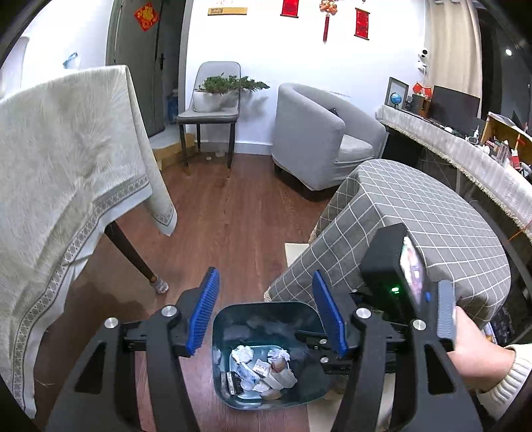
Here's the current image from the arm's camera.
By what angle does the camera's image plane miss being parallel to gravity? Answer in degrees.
38
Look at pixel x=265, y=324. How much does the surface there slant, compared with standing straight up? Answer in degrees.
1
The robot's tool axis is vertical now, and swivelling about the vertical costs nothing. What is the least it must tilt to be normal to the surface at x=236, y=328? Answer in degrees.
88
